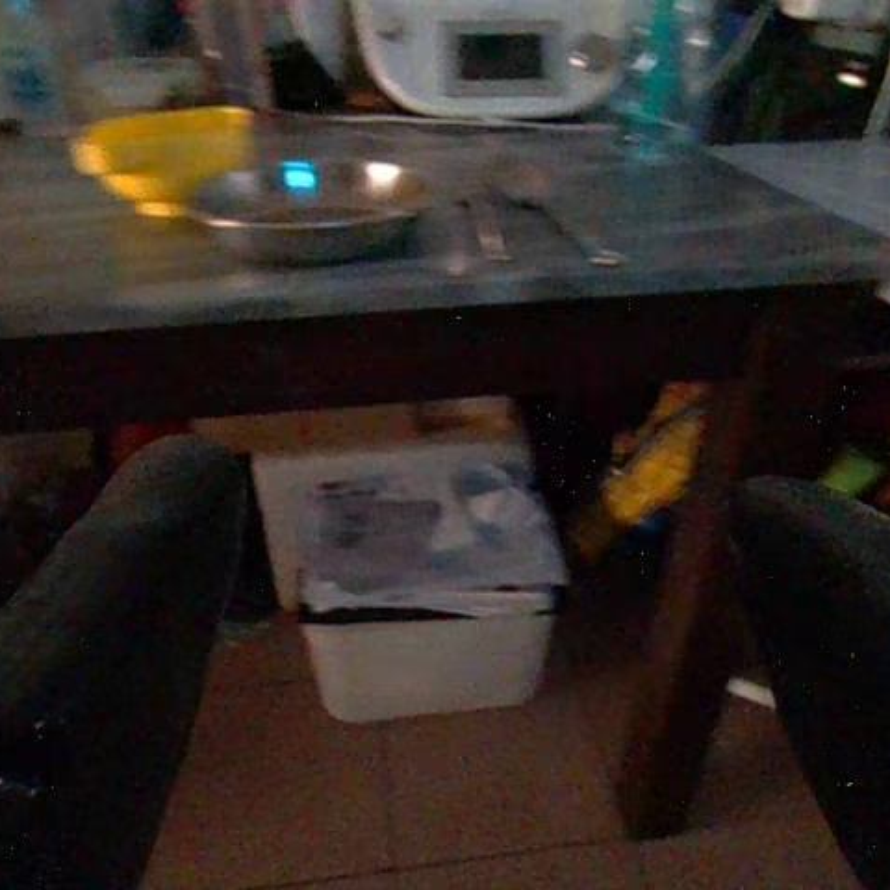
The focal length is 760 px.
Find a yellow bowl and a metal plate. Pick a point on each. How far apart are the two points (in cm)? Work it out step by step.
Yellow bowl: at (141, 167), depth ~ 48.1 cm
Metal plate: at (253, 203), depth ~ 49.6 cm
Offset across the image ~ 7.0 cm
Depth offset = 49.6 - 48.1 = 1.5 cm
Straight-line distance = sqrt(offset across the image**2 + depth offset**2) = sqrt(7.0**2 + 1.5**2) = 7.2 cm
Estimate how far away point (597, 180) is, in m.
0.59
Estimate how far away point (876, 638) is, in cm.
7.0
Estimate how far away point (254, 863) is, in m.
0.84
